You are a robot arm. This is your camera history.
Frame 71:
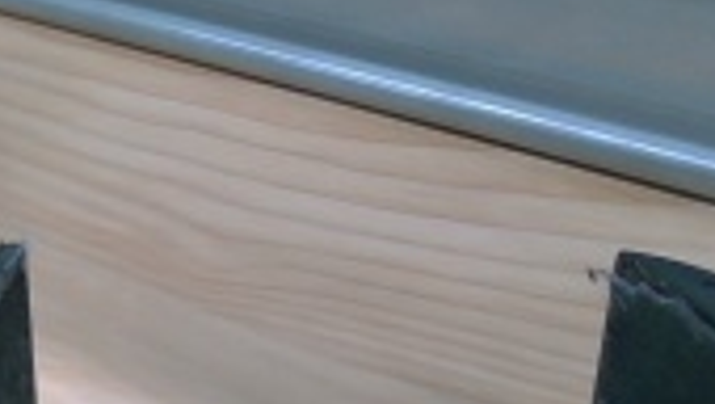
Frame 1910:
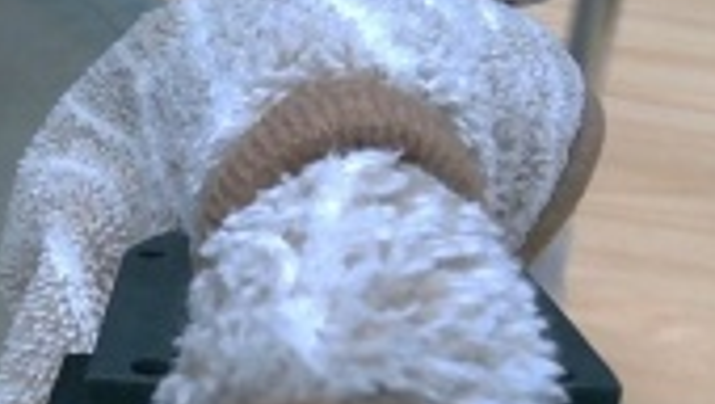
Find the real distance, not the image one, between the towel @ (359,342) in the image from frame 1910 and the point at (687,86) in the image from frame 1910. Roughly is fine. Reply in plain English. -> Roughly 340 mm.
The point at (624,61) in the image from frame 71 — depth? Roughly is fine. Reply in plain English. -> Roughly 236 mm from the viewpoint.
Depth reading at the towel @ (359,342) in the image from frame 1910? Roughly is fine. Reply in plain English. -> Somewhere near 69 mm.
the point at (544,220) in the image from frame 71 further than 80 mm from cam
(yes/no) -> yes
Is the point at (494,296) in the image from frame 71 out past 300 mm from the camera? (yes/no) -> no
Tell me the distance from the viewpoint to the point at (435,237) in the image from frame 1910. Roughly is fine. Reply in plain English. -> Its depth is about 79 mm.
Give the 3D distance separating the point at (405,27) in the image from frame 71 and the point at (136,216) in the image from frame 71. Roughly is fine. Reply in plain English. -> Roughly 93 mm.
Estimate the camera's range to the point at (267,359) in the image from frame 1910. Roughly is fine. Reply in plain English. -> I'd estimate 69 mm.
